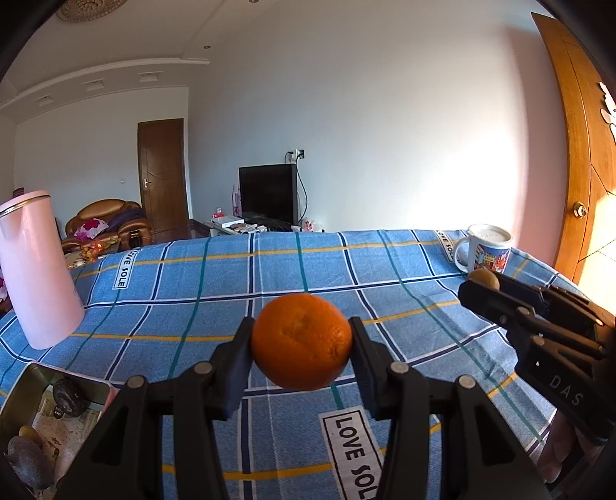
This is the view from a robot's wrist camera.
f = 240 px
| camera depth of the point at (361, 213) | 4.6 feet |
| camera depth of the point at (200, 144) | 10.0 feet |
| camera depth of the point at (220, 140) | 8.3 feet |
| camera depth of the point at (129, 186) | 10.0 feet |
